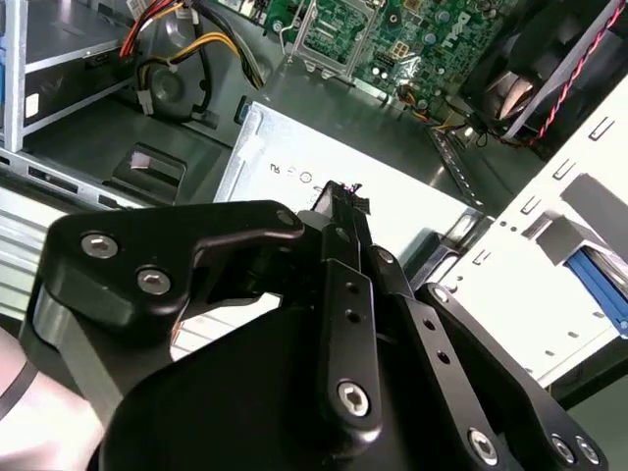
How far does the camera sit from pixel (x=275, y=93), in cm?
21.3
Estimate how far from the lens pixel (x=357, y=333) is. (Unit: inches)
3.1
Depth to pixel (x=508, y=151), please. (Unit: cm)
24.1
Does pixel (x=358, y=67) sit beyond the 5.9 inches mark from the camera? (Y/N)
Y
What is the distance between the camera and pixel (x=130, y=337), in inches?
2.7
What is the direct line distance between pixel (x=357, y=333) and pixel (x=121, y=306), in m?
0.045
